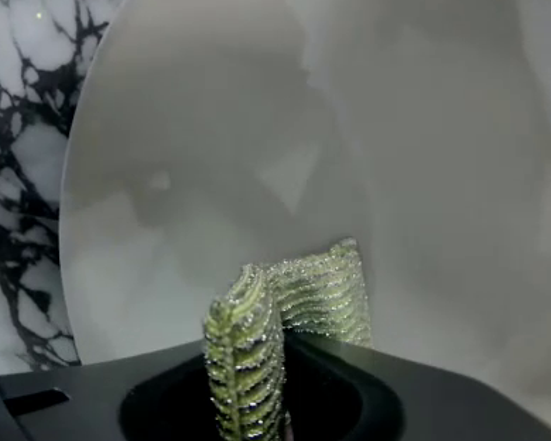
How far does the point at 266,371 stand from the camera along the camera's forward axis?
0.07 meters

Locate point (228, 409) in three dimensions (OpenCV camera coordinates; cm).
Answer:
(-1.6, 6.6, 5.9)

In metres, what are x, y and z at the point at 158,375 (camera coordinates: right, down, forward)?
(-0.038, 0.050, 0.055)

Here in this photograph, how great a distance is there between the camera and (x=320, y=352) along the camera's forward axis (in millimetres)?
74

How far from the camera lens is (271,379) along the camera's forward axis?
6.7 cm

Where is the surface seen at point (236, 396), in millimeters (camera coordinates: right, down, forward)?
(-13, 60, 59)

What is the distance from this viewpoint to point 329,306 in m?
0.10

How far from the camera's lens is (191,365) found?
6.4 centimetres

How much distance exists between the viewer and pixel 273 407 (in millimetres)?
65

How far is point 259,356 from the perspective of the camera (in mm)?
66

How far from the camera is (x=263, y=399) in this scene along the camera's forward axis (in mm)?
63

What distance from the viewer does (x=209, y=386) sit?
0.07m
